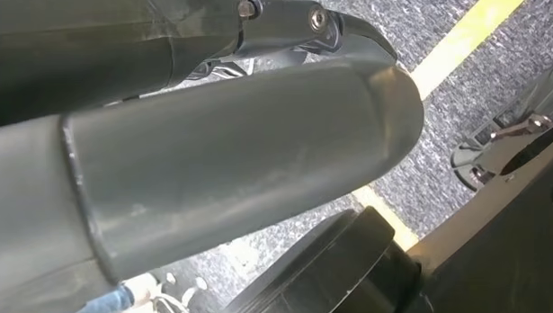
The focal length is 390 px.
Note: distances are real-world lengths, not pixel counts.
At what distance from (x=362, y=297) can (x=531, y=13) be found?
53.0cm

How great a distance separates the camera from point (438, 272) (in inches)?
5.93

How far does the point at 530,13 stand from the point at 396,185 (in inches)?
13.49

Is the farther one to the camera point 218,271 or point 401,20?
point 218,271

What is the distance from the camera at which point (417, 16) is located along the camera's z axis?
1.961 feet

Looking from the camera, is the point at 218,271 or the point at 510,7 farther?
the point at 218,271

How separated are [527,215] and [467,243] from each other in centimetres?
3.2

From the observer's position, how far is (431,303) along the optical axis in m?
0.142

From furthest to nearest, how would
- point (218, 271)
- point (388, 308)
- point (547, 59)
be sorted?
point (218, 271)
point (547, 59)
point (388, 308)

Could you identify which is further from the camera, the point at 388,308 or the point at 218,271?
the point at 218,271

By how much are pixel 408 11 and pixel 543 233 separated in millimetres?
524

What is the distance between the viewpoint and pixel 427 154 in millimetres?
663

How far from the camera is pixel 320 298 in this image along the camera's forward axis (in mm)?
141

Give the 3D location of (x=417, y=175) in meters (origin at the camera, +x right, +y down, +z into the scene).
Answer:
(0.254, 0.035, 0.689)

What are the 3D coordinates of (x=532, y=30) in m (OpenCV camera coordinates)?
(0.342, -0.169, 0.511)

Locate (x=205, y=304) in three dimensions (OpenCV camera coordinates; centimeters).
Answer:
(-24.6, 51.3, 132.6)

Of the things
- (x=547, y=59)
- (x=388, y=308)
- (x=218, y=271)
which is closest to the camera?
(x=388, y=308)

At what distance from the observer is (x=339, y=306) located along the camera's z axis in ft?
0.462

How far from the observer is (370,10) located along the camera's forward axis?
64.1cm

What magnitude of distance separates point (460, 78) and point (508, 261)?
503 mm

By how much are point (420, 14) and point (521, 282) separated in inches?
21.05

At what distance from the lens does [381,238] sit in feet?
0.532

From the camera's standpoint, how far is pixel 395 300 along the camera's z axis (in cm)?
14.9
